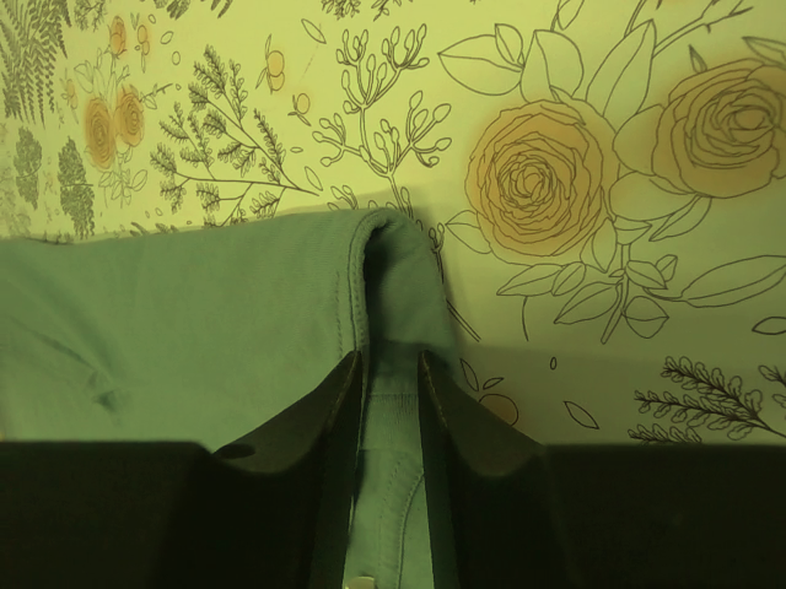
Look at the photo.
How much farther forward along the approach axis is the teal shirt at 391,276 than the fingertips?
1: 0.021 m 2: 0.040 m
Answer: 1: 0.021 m
